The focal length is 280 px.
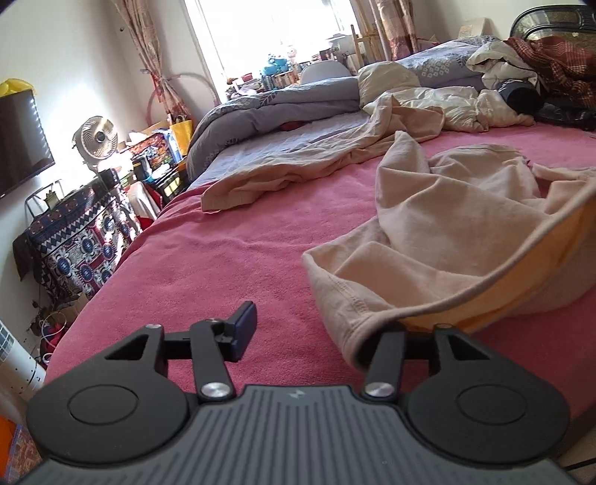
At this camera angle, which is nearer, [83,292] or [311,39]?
[83,292]

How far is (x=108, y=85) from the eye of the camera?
1644 mm

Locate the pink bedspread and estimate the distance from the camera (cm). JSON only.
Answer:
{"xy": [224, 268], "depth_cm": 30.0}

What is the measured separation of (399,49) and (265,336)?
8.142ft

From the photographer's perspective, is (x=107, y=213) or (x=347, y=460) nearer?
(x=347, y=460)

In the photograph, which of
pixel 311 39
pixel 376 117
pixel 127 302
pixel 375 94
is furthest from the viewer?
pixel 311 39

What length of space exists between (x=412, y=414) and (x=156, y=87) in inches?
109.47

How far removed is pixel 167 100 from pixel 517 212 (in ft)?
8.83

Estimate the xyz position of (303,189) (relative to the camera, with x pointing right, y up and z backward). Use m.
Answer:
(0.007, 0.086, -0.445)

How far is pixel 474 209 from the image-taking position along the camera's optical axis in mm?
185

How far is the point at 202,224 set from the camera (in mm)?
444

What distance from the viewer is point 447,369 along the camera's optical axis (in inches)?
2.42

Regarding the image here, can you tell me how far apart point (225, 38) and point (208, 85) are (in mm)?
920

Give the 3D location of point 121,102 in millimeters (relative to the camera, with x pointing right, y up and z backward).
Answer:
(-1560, 1232, -1845)

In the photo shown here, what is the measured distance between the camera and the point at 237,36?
2.45 metres

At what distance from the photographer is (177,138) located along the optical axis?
199.9cm

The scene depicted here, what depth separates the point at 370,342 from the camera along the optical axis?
0.10m

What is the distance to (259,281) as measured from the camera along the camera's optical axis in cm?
26.1
